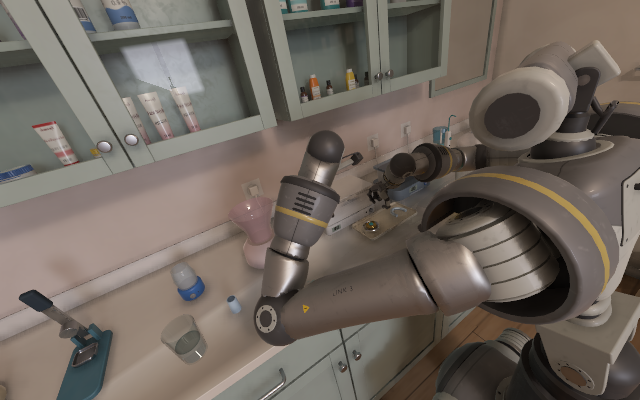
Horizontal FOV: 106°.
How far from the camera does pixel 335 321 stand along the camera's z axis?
0.347m

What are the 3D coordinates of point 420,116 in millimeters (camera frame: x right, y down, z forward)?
(589, -489, 1416)

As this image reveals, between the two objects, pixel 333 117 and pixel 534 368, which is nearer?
pixel 534 368

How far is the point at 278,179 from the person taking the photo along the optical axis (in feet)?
3.520

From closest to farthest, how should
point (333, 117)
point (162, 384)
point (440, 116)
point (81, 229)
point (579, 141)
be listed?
point (579, 141)
point (162, 384)
point (81, 229)
point (333, 117)
point (440, 116)

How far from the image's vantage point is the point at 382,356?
0.973m

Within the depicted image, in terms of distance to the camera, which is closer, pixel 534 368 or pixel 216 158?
pixel 534 368

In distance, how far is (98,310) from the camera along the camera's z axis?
0.793m

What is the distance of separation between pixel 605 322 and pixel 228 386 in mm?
724

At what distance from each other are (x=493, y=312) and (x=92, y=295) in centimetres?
116.1

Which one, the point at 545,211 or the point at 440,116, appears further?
the point at 440,116

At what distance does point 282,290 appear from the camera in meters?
0.393

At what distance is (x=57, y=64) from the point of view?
1.605ft

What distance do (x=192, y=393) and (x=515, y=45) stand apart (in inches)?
88.20

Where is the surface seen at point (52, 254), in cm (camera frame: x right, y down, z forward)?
(-83.4, 17.0, 75.4)

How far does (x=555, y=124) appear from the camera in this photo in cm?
23.3

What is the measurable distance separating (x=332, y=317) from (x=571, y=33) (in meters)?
1.929

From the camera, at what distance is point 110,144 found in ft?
1.816

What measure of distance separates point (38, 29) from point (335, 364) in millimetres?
1099

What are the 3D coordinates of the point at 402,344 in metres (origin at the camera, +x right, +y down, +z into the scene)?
(0.353, 0.619, 1.035)

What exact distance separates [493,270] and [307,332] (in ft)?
0.866

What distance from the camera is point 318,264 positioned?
0.796m

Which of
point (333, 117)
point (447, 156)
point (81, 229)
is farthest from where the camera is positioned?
point (333, 117)
